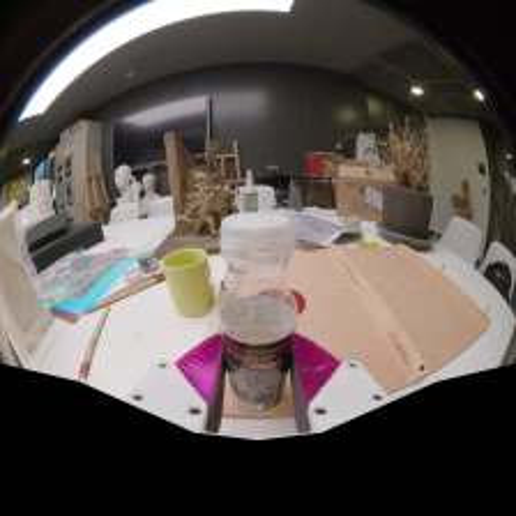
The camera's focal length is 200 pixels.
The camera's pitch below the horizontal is 24 deg.
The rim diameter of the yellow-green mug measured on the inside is 7.3 cm.
